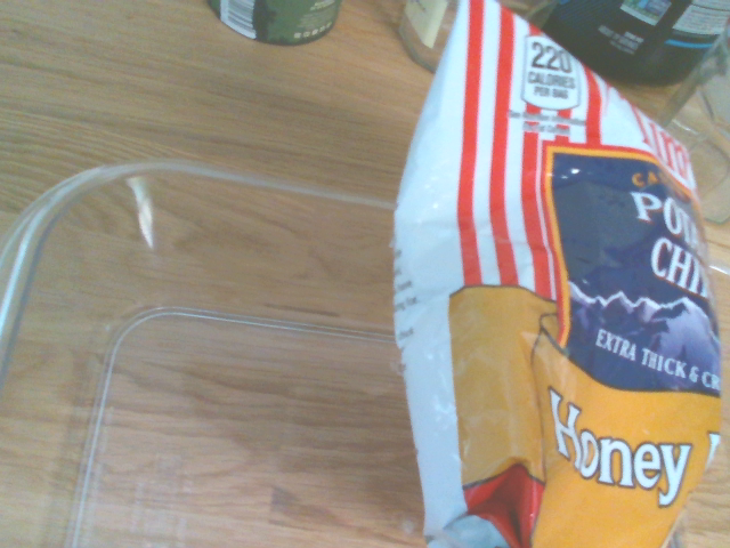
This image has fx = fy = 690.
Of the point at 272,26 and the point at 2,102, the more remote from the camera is the point at 272,26.
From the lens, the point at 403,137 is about 37.2 cm away.
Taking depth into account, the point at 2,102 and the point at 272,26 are 13.5 cm apart.
